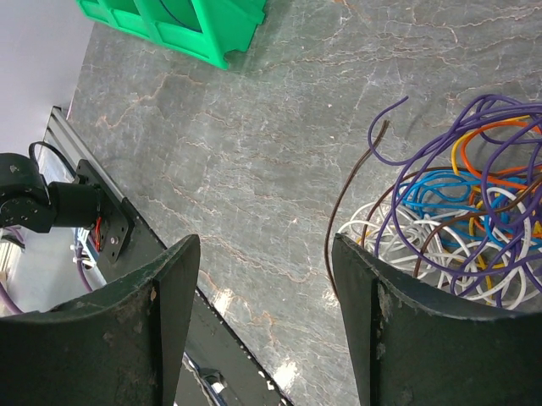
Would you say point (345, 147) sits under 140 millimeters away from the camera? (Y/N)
N
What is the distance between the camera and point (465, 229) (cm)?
19.5 centimeters
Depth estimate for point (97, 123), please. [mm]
525 millimeters
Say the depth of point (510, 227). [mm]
166 millimeters
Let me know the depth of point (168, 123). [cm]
39.9 centimeters
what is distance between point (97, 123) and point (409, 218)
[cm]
49.8 centimeters
